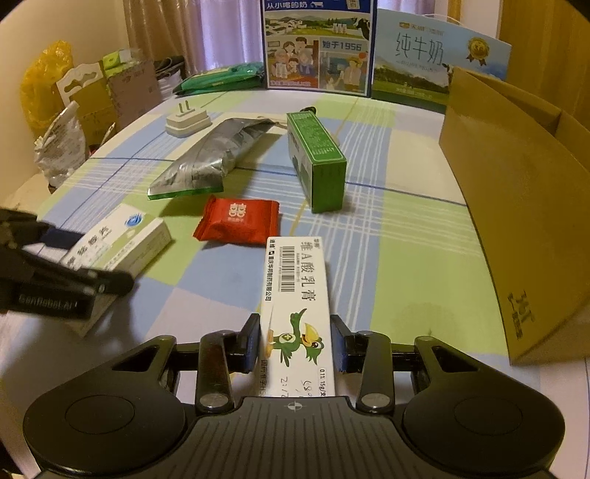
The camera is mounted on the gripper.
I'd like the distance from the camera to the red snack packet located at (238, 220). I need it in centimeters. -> Roughly 21.7 centimeters.
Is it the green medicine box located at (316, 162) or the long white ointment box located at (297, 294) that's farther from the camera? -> That's the green medicine box.
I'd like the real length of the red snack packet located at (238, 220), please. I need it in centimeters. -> Estimated 6.6 centimeters.
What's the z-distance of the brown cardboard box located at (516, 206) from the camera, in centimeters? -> Close to 15.8 centimeters.
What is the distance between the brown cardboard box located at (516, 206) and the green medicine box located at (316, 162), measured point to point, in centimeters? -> My estimate is 16.6 centimeters.
